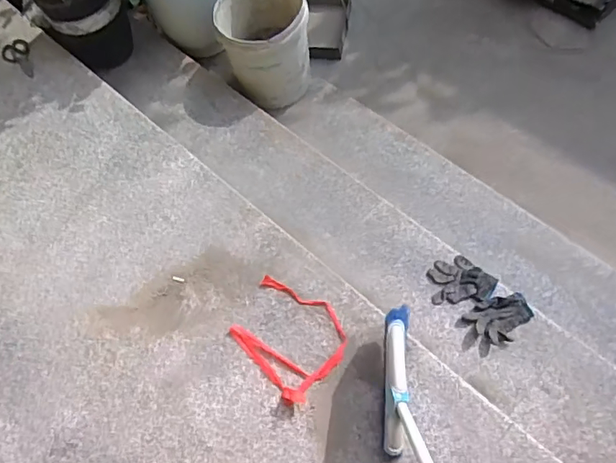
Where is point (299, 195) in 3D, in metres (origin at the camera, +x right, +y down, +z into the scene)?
(-0.028, -0.114, 1.626)

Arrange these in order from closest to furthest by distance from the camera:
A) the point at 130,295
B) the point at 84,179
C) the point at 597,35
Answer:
1. the point at 130,295
2. the point at 84,179
3. the point at 597,35

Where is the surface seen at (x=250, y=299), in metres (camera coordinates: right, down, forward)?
(-0.155, 0.184, 1.348)

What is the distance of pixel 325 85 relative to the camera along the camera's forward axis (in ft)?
6.535

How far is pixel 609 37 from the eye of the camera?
2.097 metres

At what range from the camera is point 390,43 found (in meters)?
2.189

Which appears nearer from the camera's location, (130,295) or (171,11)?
(130,295)

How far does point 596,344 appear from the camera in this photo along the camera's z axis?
1502mm

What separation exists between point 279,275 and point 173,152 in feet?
1.810

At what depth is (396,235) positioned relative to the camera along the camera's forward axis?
153.9 centimetres

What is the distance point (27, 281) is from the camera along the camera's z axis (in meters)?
1.444

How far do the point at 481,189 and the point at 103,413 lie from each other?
4.436ft

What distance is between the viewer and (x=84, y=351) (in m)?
1.324

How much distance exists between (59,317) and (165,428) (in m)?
0.443

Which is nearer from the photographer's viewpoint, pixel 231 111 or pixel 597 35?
pixel 231 111

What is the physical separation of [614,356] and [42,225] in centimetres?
173.7

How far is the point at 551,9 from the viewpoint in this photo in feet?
7.116

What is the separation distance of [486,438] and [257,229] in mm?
777

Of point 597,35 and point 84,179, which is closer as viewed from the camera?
point 84,179

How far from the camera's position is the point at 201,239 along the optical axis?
143.8cm

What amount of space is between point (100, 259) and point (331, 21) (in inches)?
56.01

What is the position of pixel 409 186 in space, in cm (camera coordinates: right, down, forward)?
(34.9, -15.3, 177.1)

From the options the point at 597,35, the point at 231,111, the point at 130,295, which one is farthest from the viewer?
the point at 597,35
